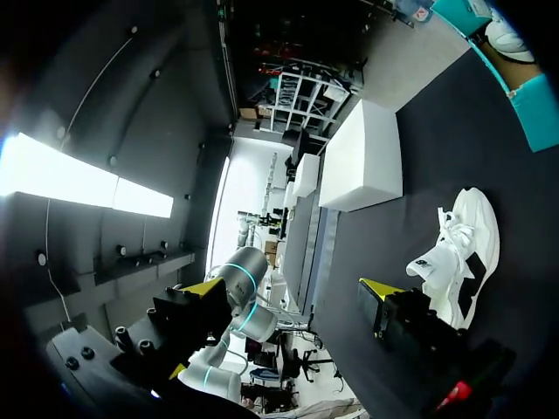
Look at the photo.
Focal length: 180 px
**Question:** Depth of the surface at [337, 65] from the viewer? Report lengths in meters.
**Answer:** 2.374 meters

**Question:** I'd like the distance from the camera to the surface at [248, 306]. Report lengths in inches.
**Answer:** 16.1 inches

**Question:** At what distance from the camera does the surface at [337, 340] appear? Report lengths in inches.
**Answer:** 24.5 inches

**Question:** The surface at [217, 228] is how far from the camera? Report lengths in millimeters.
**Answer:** 4539 millimeters

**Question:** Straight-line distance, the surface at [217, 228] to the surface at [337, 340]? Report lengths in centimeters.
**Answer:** 447.4 centimeters

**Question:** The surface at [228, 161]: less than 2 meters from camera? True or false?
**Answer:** false

